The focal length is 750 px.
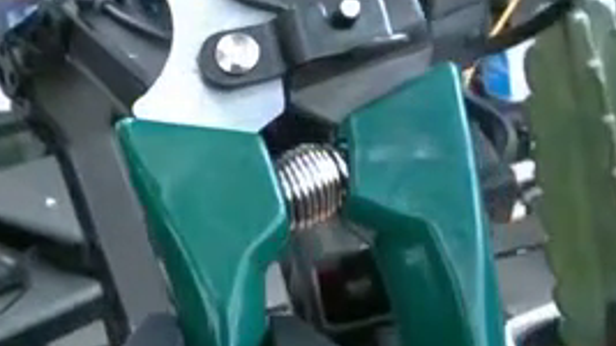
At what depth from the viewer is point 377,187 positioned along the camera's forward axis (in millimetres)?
104

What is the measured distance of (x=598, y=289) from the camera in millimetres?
494

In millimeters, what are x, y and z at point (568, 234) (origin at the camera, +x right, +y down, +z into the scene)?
(157, 39, 498)

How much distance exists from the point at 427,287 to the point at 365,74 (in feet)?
0.101

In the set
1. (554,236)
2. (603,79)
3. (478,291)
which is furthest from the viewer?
(554,236)

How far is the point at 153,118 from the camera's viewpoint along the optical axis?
0.341 ft

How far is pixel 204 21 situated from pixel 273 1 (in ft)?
0.034

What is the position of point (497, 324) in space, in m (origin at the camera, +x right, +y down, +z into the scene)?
(0.025, 0.020, 0.105)

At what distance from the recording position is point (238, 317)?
9.7 cm

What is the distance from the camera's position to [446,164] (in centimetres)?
10.6

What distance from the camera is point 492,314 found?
10.4 centimetres

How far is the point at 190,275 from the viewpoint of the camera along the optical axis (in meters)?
0.097

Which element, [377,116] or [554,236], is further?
[554,236]

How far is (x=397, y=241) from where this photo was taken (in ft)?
0.341

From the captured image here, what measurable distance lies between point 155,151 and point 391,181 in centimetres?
3.2

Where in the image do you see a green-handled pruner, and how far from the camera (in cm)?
[298,54], 10.7 cm

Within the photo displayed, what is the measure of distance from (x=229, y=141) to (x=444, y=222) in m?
0.030
